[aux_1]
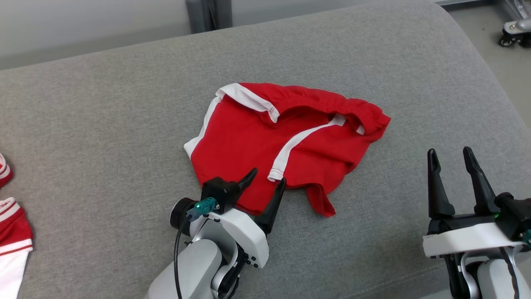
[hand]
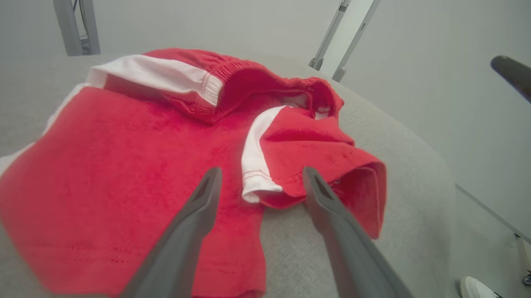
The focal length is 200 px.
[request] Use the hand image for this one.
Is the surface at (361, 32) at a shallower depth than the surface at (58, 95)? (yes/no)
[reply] no
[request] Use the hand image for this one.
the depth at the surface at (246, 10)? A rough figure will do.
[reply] approx. 0.65 m
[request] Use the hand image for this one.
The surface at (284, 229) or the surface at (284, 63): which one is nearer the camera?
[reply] the surface at (284, 229)
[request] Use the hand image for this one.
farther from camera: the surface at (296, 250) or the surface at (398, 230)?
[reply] the surface at (398, 230)
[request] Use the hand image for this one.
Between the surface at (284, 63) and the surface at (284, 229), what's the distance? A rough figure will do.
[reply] approx. 0.41 m
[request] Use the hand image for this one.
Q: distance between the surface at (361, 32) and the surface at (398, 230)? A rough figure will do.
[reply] approx. 0.99 m
